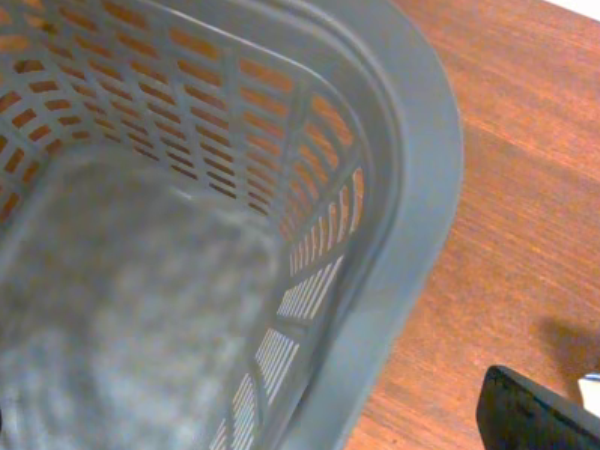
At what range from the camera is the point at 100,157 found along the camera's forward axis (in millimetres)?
411

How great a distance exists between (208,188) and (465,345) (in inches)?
9.78

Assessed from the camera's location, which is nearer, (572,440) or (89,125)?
(572,440)

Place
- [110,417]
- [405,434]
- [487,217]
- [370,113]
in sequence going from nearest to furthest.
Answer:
[370,113], [110,417], [405,434], [487,217]

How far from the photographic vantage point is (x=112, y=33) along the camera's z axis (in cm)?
22.9

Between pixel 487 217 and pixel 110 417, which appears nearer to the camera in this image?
pixel 110 417

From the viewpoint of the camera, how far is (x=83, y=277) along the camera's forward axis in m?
0.388

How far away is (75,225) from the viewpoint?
0.397m

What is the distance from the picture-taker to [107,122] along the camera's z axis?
36.8 centimetres

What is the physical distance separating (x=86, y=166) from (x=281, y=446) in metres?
0.350

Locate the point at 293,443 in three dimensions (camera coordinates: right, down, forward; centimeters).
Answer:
(-0.2, 5.8, 13.0)

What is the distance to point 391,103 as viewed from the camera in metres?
0.151

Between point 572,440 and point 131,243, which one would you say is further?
point 131,243

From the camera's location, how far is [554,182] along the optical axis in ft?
1.482

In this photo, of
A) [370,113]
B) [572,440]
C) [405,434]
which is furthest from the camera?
[405,434]

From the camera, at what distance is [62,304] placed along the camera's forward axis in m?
0.382

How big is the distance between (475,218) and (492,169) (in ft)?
0.160

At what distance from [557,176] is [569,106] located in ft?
0.228

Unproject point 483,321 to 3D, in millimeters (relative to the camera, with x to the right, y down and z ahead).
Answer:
(150, 80, 423)

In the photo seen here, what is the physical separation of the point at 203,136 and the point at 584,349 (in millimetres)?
349

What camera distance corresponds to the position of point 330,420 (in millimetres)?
132

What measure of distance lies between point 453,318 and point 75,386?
313mm

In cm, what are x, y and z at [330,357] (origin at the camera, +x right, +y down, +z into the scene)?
(0.8, 3.6, 13.6)
